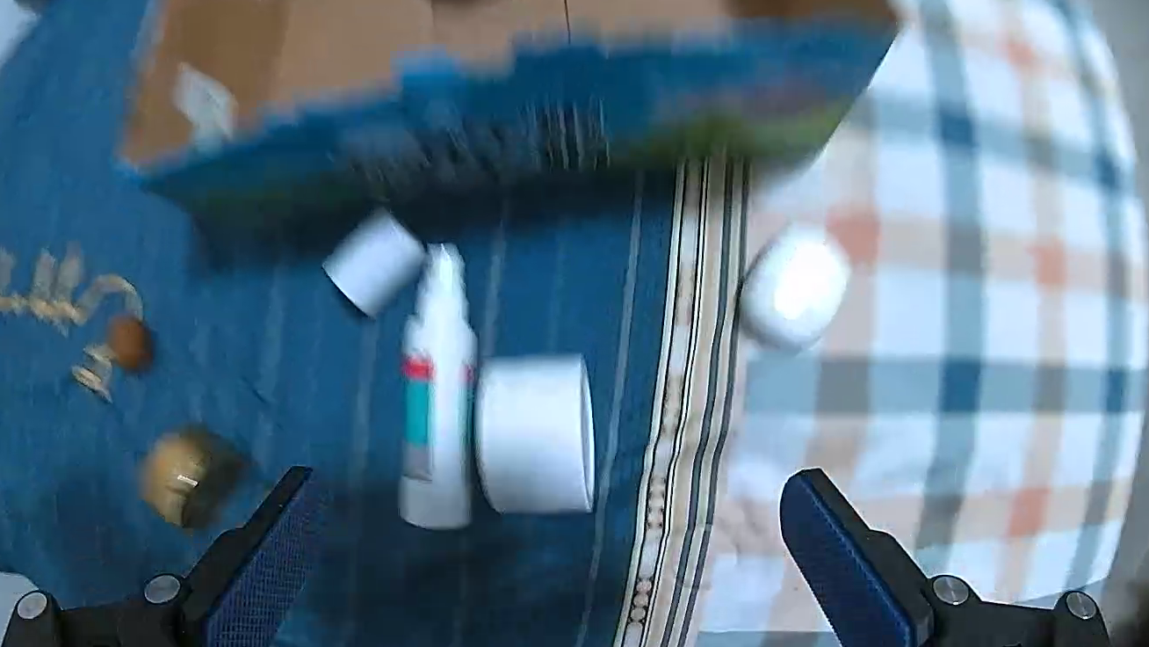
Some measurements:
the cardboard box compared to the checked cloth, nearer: the checked cloth
